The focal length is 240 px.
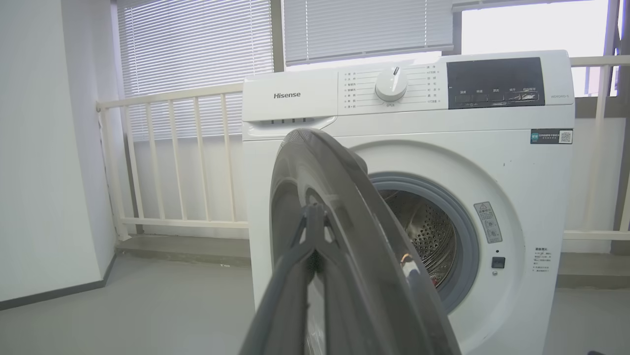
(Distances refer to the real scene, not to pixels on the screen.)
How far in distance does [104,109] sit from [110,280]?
3.013 feet

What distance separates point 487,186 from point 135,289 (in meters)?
1.46

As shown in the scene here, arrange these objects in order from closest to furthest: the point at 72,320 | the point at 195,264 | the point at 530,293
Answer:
the point at 530,293, the point at 72,320, the point at 195,264

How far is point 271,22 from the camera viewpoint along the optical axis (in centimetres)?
113.5

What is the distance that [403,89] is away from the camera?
0.41 m

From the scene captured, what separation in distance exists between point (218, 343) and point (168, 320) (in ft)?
0.87

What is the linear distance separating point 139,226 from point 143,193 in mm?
251

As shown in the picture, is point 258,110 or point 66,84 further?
point 66,84

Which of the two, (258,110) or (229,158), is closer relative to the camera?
(258,110)

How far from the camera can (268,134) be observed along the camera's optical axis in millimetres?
474

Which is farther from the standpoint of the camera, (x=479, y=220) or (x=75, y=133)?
(x=75, y=133)

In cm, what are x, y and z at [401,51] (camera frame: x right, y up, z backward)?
(39.4, 55.1, -107.0)

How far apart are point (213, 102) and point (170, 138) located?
0.32 meters

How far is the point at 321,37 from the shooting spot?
112.9 cm

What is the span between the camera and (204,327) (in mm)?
890

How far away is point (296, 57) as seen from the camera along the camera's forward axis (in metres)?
1.16

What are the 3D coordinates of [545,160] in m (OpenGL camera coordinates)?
(0.376, 0.020, -0.374)

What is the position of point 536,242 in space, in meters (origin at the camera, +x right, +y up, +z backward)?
(0.379, -0.118, -0.393)

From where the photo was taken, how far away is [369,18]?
1.08 metres

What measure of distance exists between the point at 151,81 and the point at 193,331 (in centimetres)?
126.3

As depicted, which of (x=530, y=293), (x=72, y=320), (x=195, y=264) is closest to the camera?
(x=530, y=293)

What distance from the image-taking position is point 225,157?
121.8 centimetres

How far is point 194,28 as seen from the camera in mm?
1213
